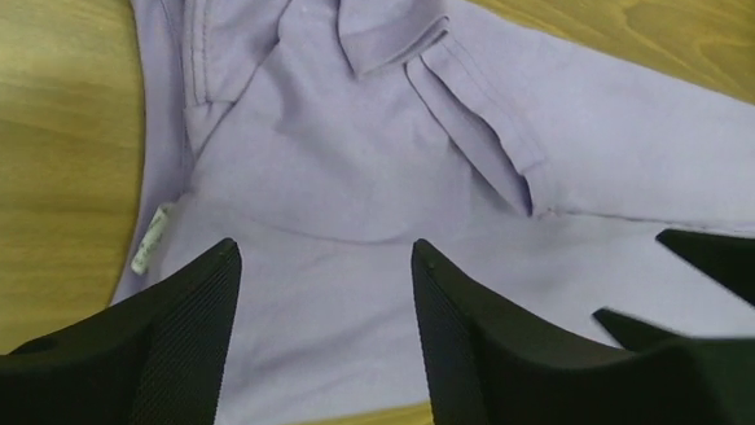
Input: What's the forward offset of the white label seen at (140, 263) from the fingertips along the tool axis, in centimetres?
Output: 2.6 centimetres
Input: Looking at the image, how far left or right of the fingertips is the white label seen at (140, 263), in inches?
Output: 3.0 inches left
